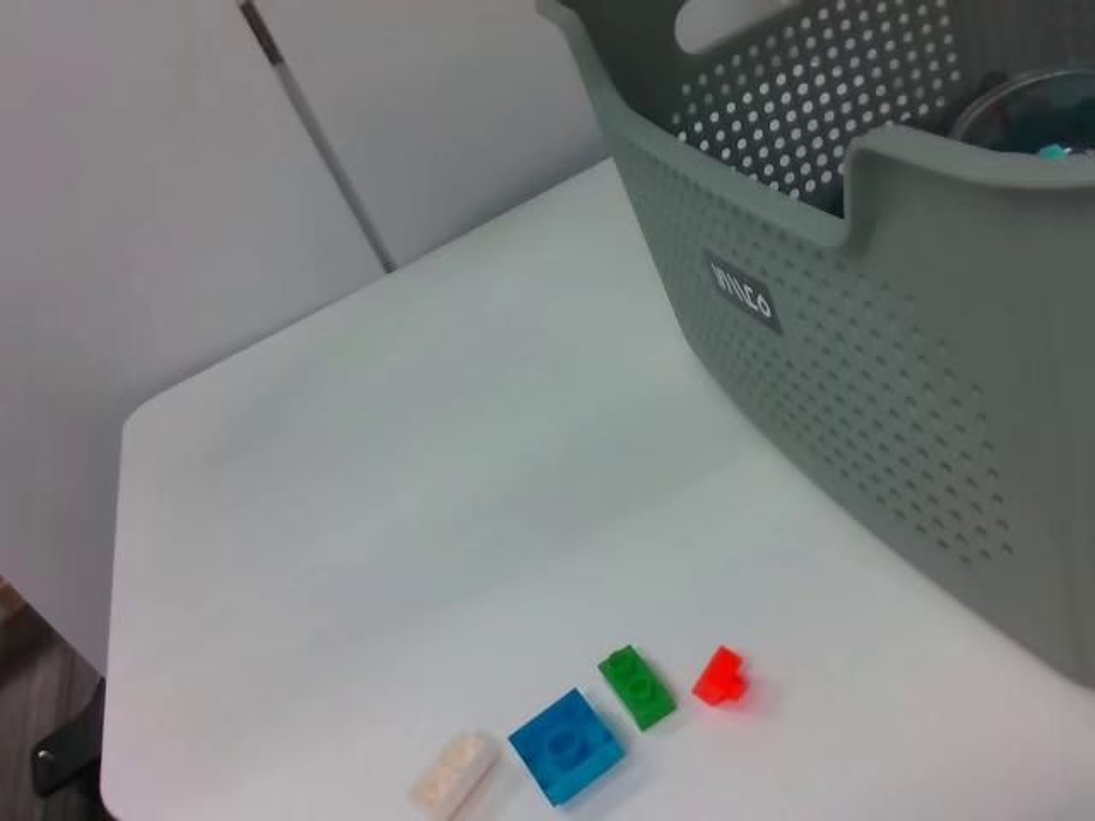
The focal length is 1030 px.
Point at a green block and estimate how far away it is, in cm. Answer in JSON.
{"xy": [637, 686], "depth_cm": 38.4}
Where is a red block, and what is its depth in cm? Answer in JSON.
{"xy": [721, 678], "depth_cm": 36.9}
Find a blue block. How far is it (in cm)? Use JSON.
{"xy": [567, 744], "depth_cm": 37.6}
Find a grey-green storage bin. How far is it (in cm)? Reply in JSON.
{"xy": [854, 341], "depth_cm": 31.7}
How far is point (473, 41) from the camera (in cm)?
72.5
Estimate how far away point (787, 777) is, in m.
0.344
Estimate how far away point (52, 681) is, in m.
1.797
